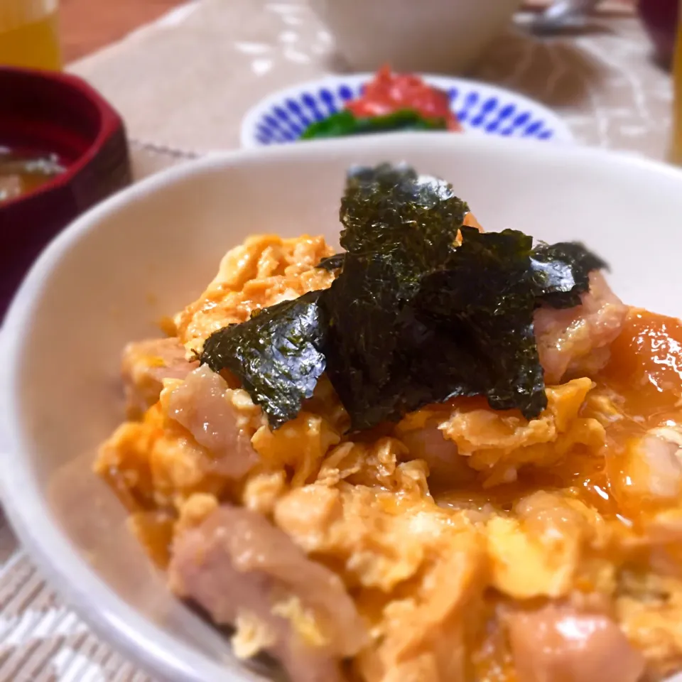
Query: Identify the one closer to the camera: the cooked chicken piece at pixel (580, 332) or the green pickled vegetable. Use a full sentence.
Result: Of the cooked chicken piece at pixel (580, 332) and the green pickled vegetable, the lower depth value goes to the cooked chicken piece.
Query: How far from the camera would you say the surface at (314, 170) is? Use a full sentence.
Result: The camera is separated from the surface at (314, 170) by 30.4 cm.
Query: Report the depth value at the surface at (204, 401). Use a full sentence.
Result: The z-distance from the camera to the surface at (204, 401) is 24.9 cm.
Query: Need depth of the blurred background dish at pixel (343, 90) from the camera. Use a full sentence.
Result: From where the picture was taken, the blurred background dish at pixel (343, 90) is about 45.9 cm away.
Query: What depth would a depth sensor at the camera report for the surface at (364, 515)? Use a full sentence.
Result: The surface at (364, 515) has a depth from the camera of 24.3 cm.
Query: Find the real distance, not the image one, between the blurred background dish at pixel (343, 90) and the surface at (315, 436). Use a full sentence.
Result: The vector from the blurred background dish at pixel (343, 90) to the surface at (315, 436) has a length of 24.6 cm.
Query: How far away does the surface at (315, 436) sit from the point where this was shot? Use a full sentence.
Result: The camera depth at the surface at (315, 436) is 24.8 cm.
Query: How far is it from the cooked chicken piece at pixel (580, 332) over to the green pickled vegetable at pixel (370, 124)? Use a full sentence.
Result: Measured in 3D, the distance from the cooked chicken piece at pixel (580, 332) to the green pickled vegetable at pixel (370, 124) is 17.6 cm.
